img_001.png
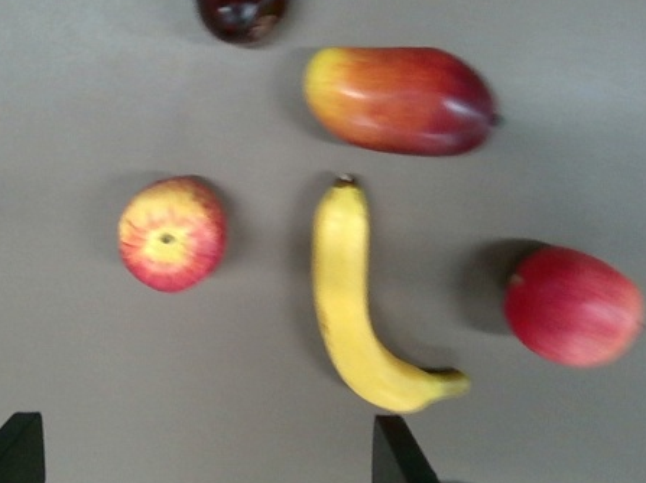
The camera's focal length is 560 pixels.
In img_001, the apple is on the left.
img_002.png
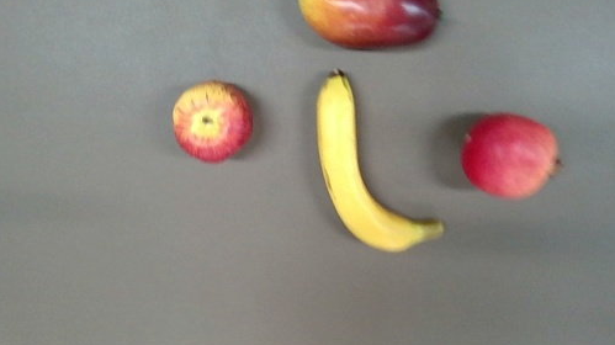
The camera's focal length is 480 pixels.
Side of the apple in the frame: left.
